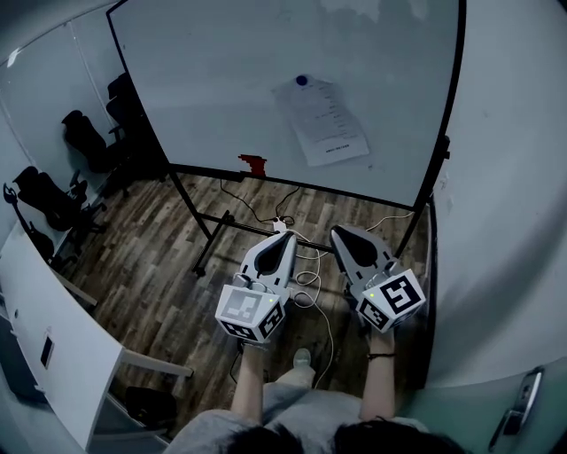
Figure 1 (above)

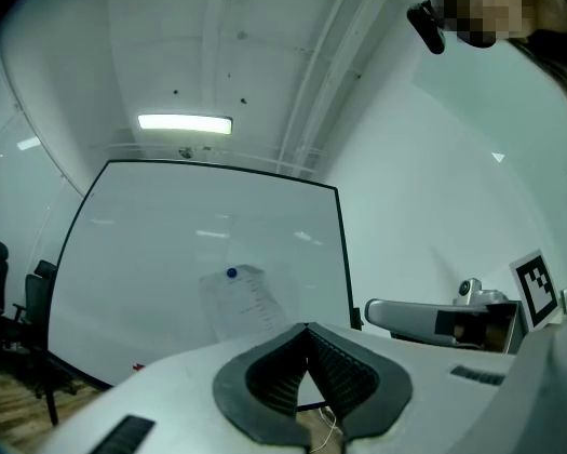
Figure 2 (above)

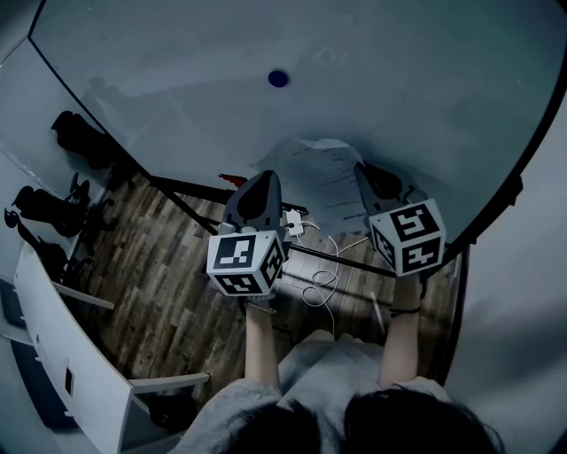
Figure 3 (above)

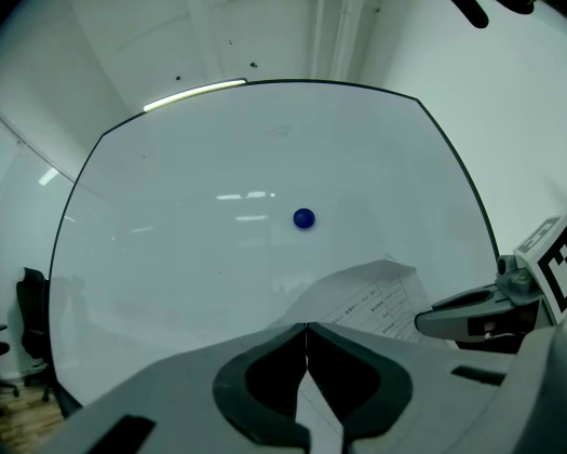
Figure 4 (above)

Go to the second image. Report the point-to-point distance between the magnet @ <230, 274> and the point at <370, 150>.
1.536 m.
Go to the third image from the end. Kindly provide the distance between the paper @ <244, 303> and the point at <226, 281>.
0.090 m.
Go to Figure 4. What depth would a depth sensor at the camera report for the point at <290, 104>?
0.341 m.
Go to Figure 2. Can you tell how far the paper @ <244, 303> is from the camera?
0.470 m.
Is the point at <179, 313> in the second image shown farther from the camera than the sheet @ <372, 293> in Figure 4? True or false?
True.
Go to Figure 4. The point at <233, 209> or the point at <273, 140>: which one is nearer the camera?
The point at <233, 209>.
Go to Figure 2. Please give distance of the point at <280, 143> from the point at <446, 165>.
2.470 m.
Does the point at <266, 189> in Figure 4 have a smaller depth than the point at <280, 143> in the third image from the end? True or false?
True.
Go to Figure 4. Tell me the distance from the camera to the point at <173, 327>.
0.178 m.
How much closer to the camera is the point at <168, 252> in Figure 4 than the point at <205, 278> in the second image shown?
0.264 m.
